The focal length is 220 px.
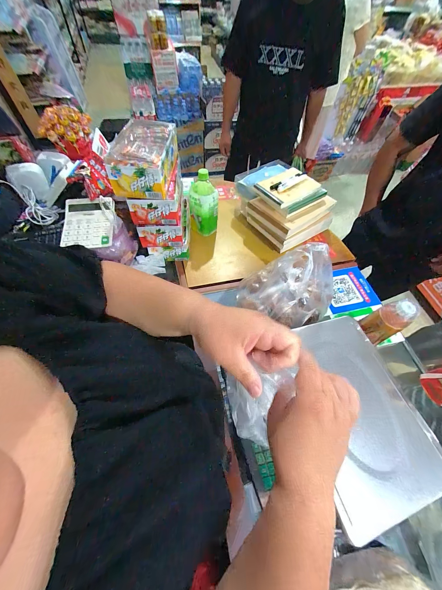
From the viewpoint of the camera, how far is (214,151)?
2.108 meters

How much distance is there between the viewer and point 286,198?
719mm

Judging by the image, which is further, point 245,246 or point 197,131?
point 197,131

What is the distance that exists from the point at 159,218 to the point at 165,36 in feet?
6.290

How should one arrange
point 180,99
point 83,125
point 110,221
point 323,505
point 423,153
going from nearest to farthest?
1. point 323,505
2. point 110,221
3. point 83,125
4. point 423,153
5. point 180,99

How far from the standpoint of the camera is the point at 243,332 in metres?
0.241

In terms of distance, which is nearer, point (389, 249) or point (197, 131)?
point (389, 249)

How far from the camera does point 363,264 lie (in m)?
1.161

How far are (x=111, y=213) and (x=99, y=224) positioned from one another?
0.048 metres

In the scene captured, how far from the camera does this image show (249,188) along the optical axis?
781 mm

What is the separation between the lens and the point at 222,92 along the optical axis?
184.0 centimetres

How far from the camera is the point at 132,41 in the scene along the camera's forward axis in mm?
1636

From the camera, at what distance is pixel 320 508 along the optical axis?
8.27 inches

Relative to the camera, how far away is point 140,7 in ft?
4.785

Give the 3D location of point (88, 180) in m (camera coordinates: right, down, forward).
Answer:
(-0.337, -0.292, 0.565)

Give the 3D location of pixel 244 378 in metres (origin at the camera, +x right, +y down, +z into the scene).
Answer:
(0.025, 0.090, 0.239)

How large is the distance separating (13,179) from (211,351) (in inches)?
31.01

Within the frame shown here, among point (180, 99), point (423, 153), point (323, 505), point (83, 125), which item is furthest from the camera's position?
point (180, 99)

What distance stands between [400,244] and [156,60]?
2.043m

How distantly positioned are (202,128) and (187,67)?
0.395m

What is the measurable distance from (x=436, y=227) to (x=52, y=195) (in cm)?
142.6

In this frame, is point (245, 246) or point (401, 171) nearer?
point (245, 246)

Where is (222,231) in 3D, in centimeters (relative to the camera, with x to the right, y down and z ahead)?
(0.5, -24.2, 83.9)
